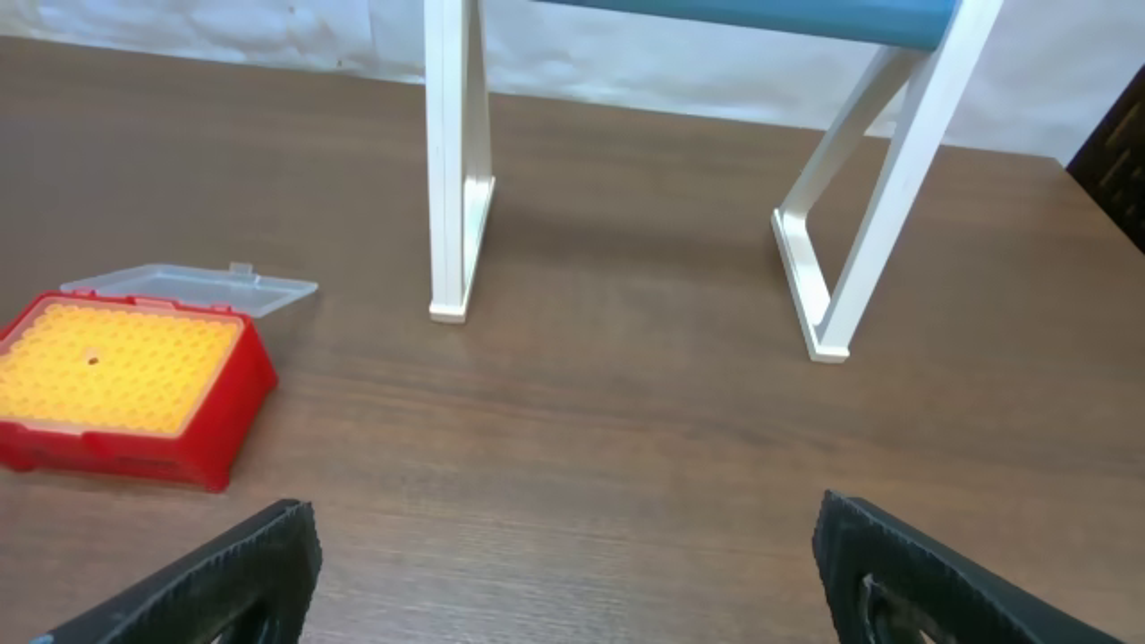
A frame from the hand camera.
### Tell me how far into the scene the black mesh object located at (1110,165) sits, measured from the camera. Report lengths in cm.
71.3 cm or so.

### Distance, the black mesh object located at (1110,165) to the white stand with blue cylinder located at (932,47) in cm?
The distance is about 60.6 cm.

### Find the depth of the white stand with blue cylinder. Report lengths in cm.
32.1 cm.

